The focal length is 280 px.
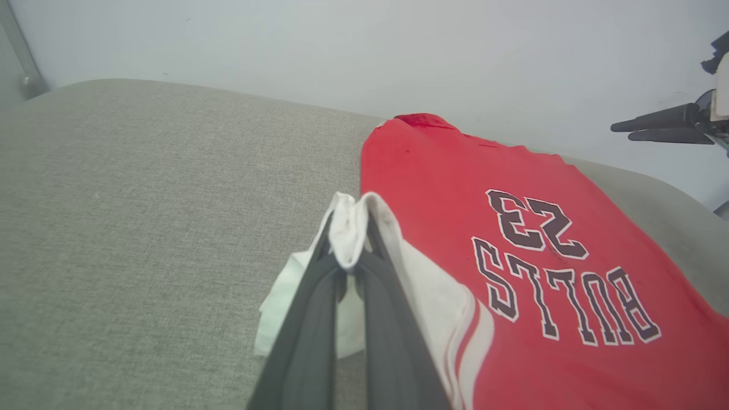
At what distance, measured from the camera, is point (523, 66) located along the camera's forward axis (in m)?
0.560

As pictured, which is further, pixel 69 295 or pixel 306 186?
pixel 306 186

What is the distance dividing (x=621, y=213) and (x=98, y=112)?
621mm

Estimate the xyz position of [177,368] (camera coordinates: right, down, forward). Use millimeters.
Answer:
(-95, 88, 137)

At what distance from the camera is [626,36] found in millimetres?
522

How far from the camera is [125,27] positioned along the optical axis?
500mm

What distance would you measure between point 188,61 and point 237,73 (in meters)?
0.095

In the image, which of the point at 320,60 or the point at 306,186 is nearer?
the point at 306,186

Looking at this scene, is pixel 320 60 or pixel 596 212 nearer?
pixel 596 212

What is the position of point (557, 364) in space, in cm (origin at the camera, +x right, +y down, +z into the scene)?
(12.7, 11.0, 17.4)

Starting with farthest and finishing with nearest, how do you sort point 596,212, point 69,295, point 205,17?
point 205,17, point 596,212, point 69,295

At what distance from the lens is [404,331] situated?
0.060 meters

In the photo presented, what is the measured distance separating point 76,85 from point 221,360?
419 millimetres

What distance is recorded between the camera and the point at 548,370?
169mm

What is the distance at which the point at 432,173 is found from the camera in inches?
11.72

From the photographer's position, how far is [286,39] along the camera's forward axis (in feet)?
1.713

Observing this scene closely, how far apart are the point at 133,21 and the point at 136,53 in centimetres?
5.8

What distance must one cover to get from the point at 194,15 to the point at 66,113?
1.065 ft

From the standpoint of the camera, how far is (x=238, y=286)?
17.3 centimetres

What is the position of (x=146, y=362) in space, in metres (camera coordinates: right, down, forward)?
(-0.110, 0.085, 0.136)

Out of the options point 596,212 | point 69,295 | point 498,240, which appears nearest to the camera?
point 69,295

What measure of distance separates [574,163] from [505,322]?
1.270 feet

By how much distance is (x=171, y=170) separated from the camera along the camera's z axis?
0.235 metres
